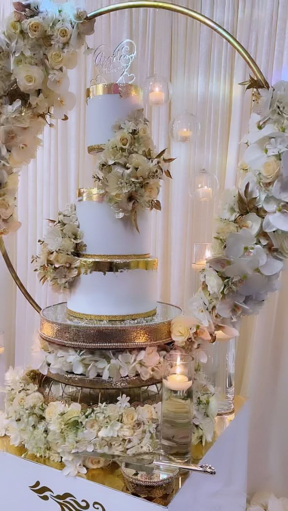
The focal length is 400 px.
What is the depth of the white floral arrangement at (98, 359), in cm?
106.1
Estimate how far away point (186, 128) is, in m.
1.65
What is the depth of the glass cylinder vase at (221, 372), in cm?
144.5
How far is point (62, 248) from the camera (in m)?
1.17
